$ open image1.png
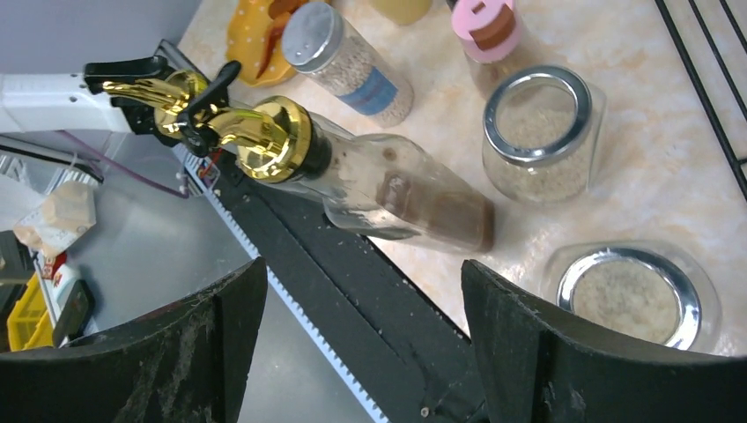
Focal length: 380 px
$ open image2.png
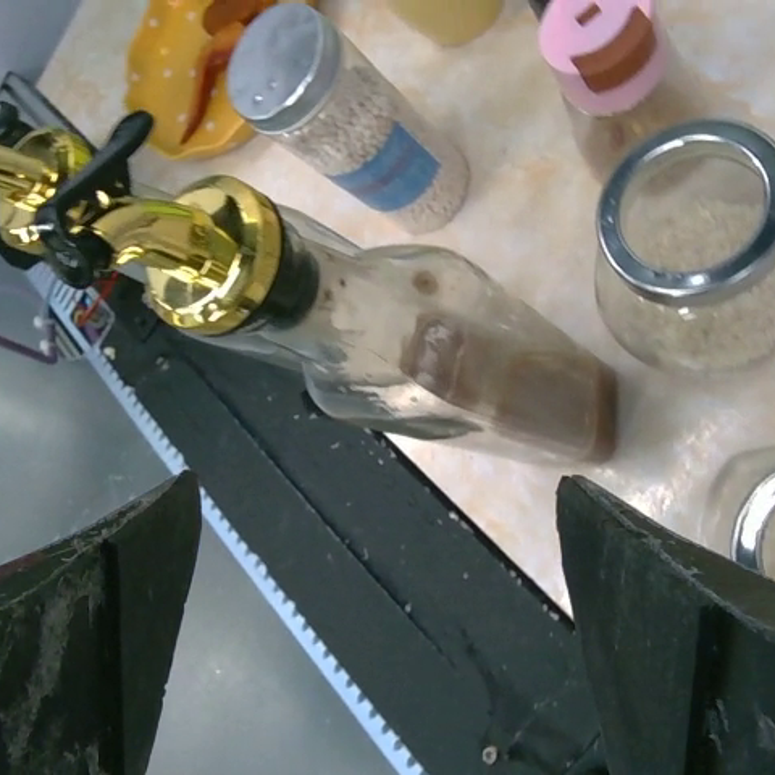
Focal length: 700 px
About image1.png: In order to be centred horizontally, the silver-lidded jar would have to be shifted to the left.
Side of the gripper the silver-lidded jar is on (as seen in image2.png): right
